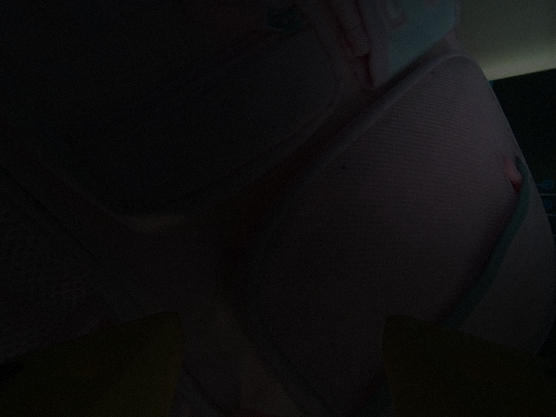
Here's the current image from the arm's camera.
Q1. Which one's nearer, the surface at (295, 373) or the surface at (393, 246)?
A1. The surface at (295, 373), by the look of it.

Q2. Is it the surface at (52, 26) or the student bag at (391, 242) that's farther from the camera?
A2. I'd go with the student bag at (391, 242).

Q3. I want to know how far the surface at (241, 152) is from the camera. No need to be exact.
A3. Roughly 4in from the viewpoint.

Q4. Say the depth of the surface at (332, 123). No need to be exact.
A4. The camera is 6in from the surface at (332, 123).

